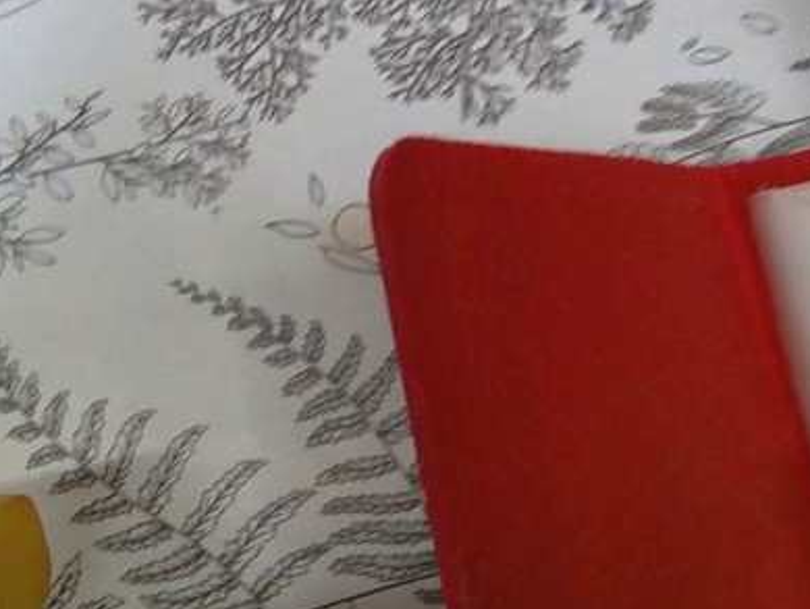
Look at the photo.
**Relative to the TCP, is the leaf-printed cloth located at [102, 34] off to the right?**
no

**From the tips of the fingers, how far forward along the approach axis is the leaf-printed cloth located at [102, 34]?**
0.058 meters along the approach axis.

